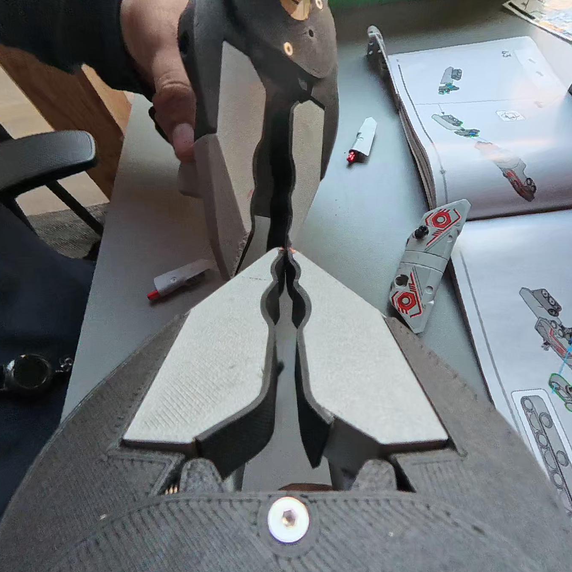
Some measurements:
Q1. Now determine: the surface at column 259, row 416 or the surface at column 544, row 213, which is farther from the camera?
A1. I'd go with the surface at column 544, row 213.

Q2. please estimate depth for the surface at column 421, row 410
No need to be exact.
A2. 7 cm, roughly.

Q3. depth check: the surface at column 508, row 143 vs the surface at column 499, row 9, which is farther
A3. It would be the surface at column 499, row 9.

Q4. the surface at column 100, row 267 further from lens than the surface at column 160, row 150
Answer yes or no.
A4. No

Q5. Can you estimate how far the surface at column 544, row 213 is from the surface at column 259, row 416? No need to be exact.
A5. Best guess: 23 cm.

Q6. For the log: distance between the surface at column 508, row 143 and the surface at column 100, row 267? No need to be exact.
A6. 29 cm or so.

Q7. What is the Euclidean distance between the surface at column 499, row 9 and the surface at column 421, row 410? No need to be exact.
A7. Somewhere around 43 cm.

